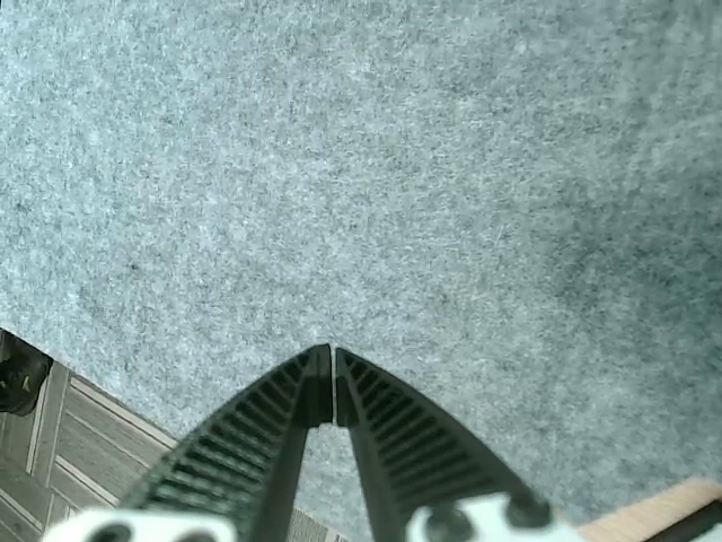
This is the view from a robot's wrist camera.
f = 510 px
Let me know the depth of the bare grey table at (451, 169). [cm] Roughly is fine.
Estimated at 20 cm.
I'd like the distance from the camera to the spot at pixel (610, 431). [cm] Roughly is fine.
It's 18 cm away.
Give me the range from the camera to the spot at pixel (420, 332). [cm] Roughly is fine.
21 cm, roughly.
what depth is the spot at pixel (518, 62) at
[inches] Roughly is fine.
It's 7 in away.
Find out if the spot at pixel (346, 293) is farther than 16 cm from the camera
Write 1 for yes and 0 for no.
1
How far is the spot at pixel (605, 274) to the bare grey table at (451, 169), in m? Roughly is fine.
Best guess: 0.07 m.
